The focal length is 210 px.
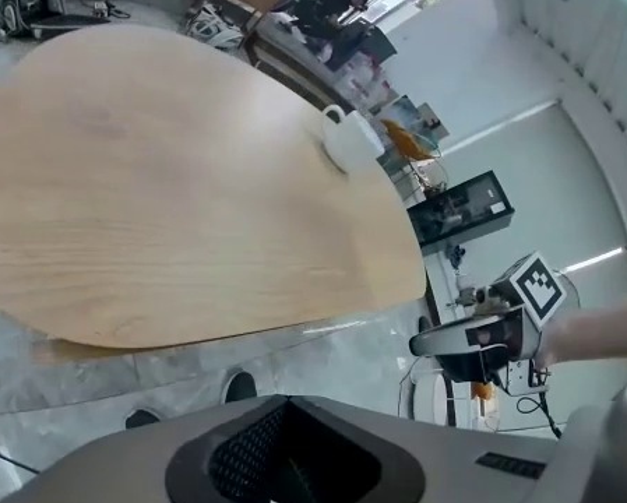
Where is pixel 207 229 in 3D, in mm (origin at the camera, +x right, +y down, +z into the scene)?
(-96, -22, 179)

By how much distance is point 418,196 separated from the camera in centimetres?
262.2

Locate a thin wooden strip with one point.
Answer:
[83, 351]

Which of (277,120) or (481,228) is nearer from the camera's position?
(277,120)

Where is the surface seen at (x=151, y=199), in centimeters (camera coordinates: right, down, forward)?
(-13.5, -5.0, 15.0)

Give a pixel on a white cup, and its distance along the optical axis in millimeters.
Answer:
(351, 140), 388 millimeters

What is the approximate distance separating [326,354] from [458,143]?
3055 mm

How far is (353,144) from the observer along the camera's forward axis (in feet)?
1.279

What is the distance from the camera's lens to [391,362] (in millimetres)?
1260

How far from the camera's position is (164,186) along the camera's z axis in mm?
162

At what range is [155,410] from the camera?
352 millimetres

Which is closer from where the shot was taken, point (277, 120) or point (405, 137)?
point (277, 120)

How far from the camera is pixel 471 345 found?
0.622 ft

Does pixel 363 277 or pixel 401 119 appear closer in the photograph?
pixel 363 277

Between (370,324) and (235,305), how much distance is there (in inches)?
48.75

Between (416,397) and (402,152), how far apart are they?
2.105m

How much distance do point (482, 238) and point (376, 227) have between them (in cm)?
249.2

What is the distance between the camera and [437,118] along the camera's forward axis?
97.44 inches

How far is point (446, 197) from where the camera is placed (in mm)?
1775
